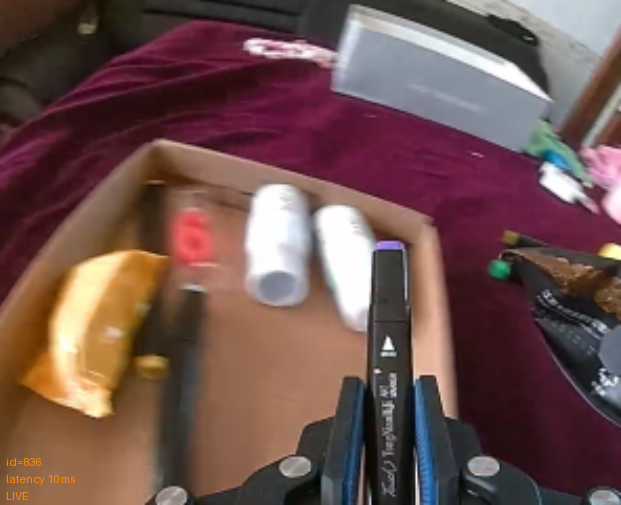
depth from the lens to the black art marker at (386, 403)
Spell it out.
ten centimetres
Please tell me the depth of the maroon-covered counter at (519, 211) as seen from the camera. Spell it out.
thirty-nine centimetres
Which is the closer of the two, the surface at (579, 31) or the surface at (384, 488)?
the surface at (384, 488)
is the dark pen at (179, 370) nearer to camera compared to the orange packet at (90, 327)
nope
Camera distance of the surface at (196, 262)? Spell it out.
twenty-two centimetres
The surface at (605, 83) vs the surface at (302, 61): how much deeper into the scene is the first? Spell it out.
seventy-four centimetres
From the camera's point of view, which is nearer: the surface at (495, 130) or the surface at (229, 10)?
the surface at (495, 130)
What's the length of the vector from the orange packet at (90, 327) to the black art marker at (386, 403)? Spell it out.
twelve centimetres
